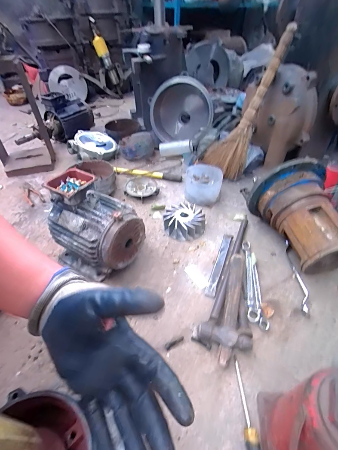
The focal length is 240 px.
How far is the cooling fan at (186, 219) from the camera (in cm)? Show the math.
Opposite edges: (162, 221), (205, 221)
Physical size ~ 14.9 cm
Size in the image = 205 - 162 = 43 px
Distance = focal length * physical size / size in the image = 240 * 14.9 / 43 = 83.2 cm
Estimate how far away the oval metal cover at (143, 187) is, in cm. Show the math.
Opposite edges: (125, 185), (158, 190)
Physical size ~ 14.2 cm
Size in the image = sqrt((158 - 125)**2 + (190 - 185)**2) = 33 px
Distance = focal length * physical size / size in the image = 240 * 14.2 / 33 = 103.3 cm
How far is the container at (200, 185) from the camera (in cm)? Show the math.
Opposite edges: (202, 163), (202, 206)
Physical size ~ 17.2 cm
Size in the image = 206 - 163 = 43 px
Distance = focal length * physical size / size in the image = 240 * 17.2 / 43 = 96.0 cm
